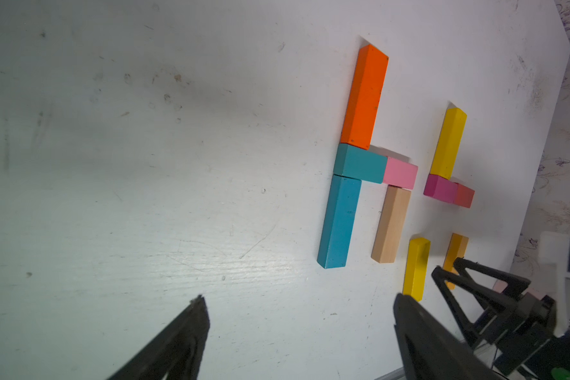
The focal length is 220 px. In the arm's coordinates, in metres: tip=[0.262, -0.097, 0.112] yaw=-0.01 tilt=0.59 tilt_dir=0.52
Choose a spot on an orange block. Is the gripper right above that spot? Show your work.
Orange block: at (369, 75)
Where the gripper would land: (244, 227)
Error right in the image ≈ 0.124 m
Error up in the image ≈ 0.125 m
Image right, in the arm's axes = (cos(yaw), sin(yaw)) = (cos(-0.01), sin(-0.01)) = (1.000, -0.010)
Image up, in the arm's axes = (-sin(yaw), cos(yaw)) = (0.010, 1.000)
Move = error right · image right + error up · image up = 0.124 · (1.000, -0.010) + 0.125 · (0.010, 1.000) = (0.125, 0.124) m
Target = tip + move = (0.262, -0.097) + (0.125, 0.124) = (0.387, 0.027) m
Distance to move = √(0.125² + 0.124²) = 0.176 m
Lined up (within 0.02 m)? 0.176 ≥ 0.02, so no
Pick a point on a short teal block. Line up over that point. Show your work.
Short teal block: at (358, 163)
Where the gripper would land: (244, 227)
Error right in the image ≈ 0.115 m
Error up in the image ≈ 0.045 m
Image right, in the arm's axes = (cos(yaw), sin(yaw)) = (cos(-0.01), sin(-0.01)) = (1.000, -0.010)
Image up, in the arm's axes = (-sin(yaw), cos(yaw)) = (0.010, 1.000)
Move = error right · image right + error up · image up = 0.115 · (1.000, -0.010) + 0.045 · (0.010, 1.000) = (0.115, 0.044) m
Target = tip + move = (0.262, -0.097) + (0.115, 0.044) = (0.377, -0.053) m
Distance to move = √(0.115² + 0.044²) = 0.123 m
Lined up to begin with (within 0.02 m)? 0.123 ≥ 0.02, so no
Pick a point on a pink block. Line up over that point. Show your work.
Pink block: at (401, 172)
Where the gripper would land: (244, 227)
Error right in the image ≈ 0.184 m
Error up in the image ≈ 0.033 m
Image right, in the arm's axes = (cos(yaw), sin(yaw)) = (cos(-0.01), sin(-0.01)) = (1.000, -0.010)
Image up, in the arm's axes = (-sin(yaw), cos(yaw)) = (0.010, 1.000)
Move = error right · image right + error up · image up = 0.184 · (1.000, -0.010) + 0.033 · (0.010, 1.000) = (0.184, 0.031) m
Target = tip + move = (0.262, -0.097) + (0.184, 0.031) = (0.446, -0.066) m
Distance to move = √(0.184² + 0.031²) = 0.187 m
Lined up to begin with (within 0.02 m)? 0.187 ≥ 0.02, so no
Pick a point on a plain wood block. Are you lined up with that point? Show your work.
Plain wood block: at (397, 196)
Where the gripper would land: (244, 227)
Error right in the image ≈ 0.179 m
Error up in the image ≈ 0.006 m
Image right, in the arm's axes = (cos(yaw), sin(yaw)) = (cos(-0.01), sin(-0.01)) = (1.000, -0.010)
Image up, in the arm's axes = (-sin(yaw), cos(yaw)) = (0.010, 1.000)
Move = error right · image right + error up · image up = 0.179 · (1.000, -0.010) + 0.006 · (0.010, 1.000) = (0.179, 0.004) m
Target = tip + move = (0.262, -0.097) + (0.179, 0.004) = (0.441, -0.093) m
Distance to move = √(0.179² + 0.004²) = 0.179 m
Lined up (within 0.02 m)? 0.179 ≥ 0.02, so no
